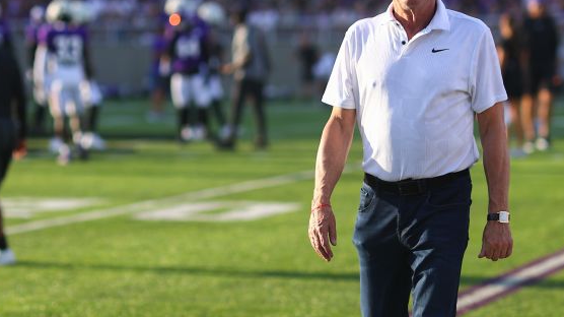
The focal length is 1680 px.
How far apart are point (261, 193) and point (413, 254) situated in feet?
36.8

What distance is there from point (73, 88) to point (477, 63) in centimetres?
1586

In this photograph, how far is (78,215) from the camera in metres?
14.6

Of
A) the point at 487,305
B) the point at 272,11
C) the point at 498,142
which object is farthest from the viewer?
the point at 272,11

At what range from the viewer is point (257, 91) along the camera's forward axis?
22.8 metres

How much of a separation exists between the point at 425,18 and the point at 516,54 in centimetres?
1545

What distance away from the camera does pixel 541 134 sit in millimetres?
22383

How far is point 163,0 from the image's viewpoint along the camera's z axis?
140 ft

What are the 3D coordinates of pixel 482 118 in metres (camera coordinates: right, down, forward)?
(0.64, -0.13, 5.41)

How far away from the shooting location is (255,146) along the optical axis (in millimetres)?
23308

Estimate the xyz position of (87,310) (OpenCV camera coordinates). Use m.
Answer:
(-1.10, 0.86, 9.51)

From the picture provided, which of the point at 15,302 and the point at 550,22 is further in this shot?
the point at 550,22

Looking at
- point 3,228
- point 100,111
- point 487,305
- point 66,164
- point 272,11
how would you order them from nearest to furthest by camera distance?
1. point 487,305
2. point 3,228
3. point 66,164
4. point 100,111
5. point 272,11

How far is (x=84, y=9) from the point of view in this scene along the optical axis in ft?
74.9

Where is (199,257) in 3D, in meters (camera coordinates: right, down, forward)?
(-0.58, 0.69, 11.73)

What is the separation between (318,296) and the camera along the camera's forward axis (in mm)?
10002

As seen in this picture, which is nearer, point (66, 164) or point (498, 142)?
point (498, 142)

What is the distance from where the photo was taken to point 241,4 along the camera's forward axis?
136 feet

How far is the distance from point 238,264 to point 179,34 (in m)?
13.1

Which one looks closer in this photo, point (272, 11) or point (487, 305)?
point (487, 305)

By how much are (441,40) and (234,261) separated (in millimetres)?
6302

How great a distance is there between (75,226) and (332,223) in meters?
8.52

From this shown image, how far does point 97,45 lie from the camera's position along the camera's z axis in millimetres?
41876
